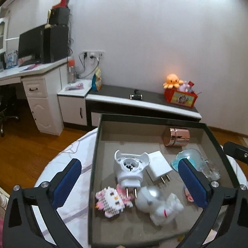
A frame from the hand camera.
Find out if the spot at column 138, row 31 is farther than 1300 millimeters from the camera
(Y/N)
N.

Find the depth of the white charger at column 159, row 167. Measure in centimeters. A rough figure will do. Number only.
19

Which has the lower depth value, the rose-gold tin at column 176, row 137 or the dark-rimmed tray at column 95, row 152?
dark-rimmed tray

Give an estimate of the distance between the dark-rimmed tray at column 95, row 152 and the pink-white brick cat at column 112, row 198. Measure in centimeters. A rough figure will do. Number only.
7

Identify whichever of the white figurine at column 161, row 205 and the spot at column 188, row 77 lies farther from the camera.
spot at column 188, row 77

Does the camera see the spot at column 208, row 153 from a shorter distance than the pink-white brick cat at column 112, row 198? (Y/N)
N.

